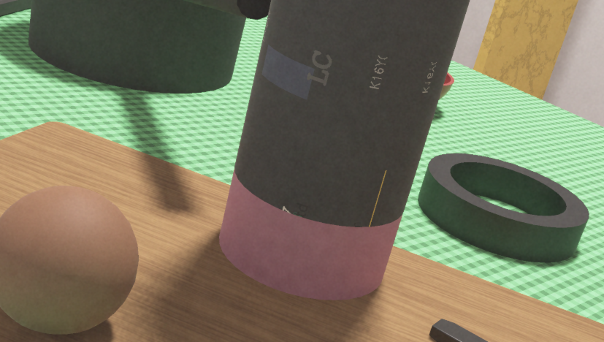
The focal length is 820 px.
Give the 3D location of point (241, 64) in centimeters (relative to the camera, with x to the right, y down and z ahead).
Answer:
(-5.4, -9.4, 72.9)

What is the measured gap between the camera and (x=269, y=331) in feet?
1.167

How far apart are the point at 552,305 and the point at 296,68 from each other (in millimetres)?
199

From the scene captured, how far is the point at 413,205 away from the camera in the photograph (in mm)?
524

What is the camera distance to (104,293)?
0.982ft

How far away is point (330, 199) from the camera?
0.369 meters

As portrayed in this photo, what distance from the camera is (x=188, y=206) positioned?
44.8cm

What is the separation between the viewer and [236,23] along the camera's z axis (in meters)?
0.634

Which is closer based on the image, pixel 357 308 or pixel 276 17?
pixel 276 17

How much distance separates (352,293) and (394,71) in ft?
0.370

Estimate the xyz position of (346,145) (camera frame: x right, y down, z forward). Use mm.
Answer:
(19, -11, 359)

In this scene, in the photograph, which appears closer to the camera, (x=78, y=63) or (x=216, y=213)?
(x=216, y=213)

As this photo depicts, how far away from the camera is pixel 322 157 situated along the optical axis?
36.2 cm

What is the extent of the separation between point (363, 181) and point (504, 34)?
211.5 cm

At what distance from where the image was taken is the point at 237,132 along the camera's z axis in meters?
0.570

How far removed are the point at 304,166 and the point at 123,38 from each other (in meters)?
0.270

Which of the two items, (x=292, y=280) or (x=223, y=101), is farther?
(x=223, y=101)
